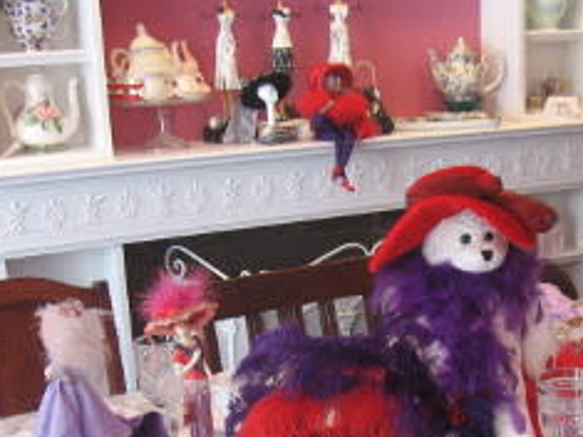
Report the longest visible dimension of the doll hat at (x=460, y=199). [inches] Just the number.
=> 9.0
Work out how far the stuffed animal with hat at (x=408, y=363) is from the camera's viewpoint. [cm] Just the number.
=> 244.8
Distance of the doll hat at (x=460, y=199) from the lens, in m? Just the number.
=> 2.412
